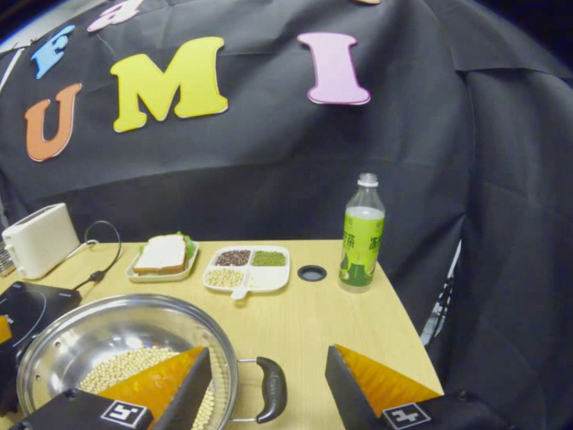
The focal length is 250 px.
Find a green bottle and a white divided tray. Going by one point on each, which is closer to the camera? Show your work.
Green bottle: pixel (365, 207), depth ≈ 35.0 cm
White divided tray: pixel (264, 278), depth ≈ 44.8 cm
Comparison: 35.0 < 44.8
Answer: green bottle
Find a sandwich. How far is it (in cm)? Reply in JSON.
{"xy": [167, 253], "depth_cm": 51.2}
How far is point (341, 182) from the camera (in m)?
0.657
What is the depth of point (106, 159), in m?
0.614
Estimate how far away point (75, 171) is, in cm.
60.9
